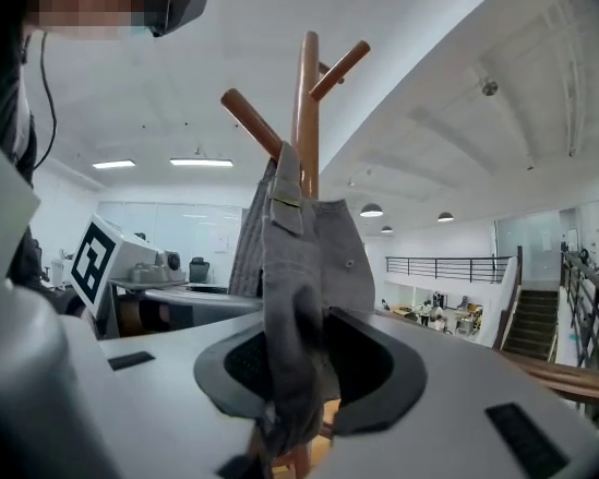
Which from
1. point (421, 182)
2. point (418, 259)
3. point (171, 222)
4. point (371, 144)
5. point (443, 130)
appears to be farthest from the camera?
point (418, 259)

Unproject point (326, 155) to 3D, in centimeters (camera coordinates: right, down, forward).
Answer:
(25.1, -79.9, 144.6)

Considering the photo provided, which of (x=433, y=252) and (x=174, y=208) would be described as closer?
(x=174, y=208)

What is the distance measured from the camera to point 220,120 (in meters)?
2.522

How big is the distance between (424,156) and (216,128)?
4745 millimetres

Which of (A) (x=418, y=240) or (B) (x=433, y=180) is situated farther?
(A) (x=418, y=240)

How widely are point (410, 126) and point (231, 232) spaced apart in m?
4.376

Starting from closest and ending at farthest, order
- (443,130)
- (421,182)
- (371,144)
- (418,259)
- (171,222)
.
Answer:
(371,144) < (443,130) < (171,222) < (421,182) < (418,259)

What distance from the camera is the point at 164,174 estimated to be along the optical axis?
333.7 centimetres

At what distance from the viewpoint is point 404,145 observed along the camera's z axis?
114.38 inches

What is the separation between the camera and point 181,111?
2156mm

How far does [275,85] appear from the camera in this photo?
73.36 inches

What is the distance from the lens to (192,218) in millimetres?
3520

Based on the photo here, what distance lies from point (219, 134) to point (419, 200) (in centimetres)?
725.8

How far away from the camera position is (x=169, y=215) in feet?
11.053

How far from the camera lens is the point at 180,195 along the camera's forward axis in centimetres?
346.7

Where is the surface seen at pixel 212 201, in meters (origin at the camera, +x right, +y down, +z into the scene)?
(-2.088, -0.892, 3.676)

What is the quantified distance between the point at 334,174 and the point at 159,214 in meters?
4.024

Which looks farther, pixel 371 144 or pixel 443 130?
pixel 443 130

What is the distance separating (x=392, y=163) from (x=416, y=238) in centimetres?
450.9

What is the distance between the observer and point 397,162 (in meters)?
3.555

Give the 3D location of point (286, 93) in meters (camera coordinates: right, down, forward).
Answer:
(-0.239, -2.209, 2.005)

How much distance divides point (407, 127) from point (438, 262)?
5678 millimetres
